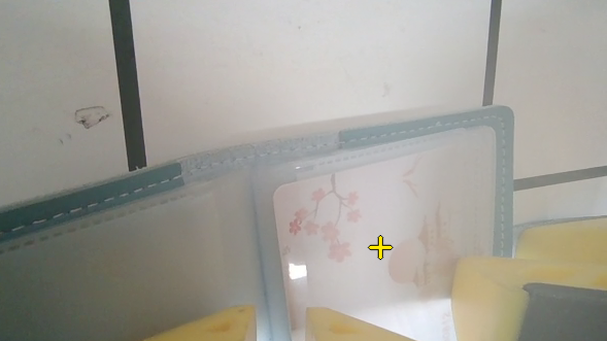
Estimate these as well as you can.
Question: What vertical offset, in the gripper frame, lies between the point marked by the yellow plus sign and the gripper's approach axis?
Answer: Up by 6 mm

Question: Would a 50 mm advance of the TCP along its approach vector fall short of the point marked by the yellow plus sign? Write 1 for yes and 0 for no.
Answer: 0

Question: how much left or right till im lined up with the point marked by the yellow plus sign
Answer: Right by 27 mm

